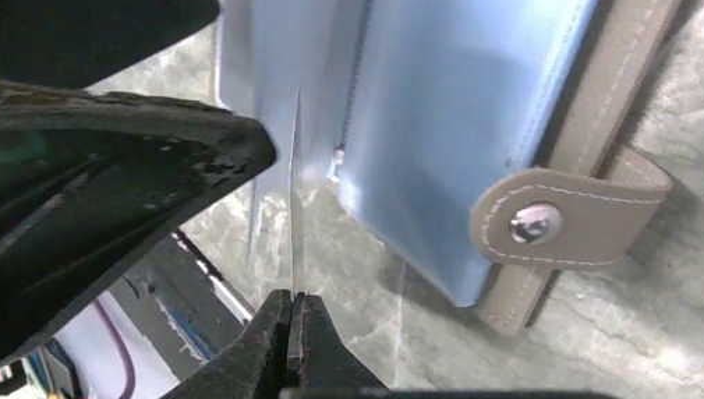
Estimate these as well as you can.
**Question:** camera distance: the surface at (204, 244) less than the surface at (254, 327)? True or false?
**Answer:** False

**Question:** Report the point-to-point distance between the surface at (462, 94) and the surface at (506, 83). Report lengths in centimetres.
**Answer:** ~1.4 centimetres

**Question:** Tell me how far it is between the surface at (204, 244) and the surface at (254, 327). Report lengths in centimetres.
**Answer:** ~20.9 centimetres

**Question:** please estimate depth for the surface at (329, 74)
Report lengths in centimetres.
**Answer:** ~18.3 centimetres

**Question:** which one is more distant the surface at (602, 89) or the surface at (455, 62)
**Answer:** The surface at (455, 62)

